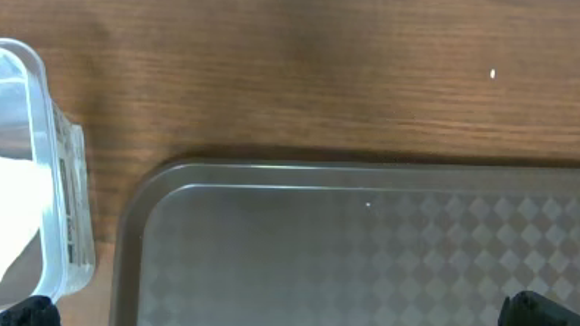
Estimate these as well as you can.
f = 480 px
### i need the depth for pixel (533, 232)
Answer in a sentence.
Its depth is about 0.333 m.

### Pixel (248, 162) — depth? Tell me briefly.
Somewhere near 0.315 m.

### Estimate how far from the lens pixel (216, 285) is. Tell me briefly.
Depth: 0.301 m.

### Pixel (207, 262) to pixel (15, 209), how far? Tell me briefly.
About 0.122 m, straight-line.

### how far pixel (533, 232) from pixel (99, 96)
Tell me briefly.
roughly 0.314 m

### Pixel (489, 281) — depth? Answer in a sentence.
The camera is 0.322 m from pixel (489, 281).

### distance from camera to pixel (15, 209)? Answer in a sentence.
It's 0.288 m away.

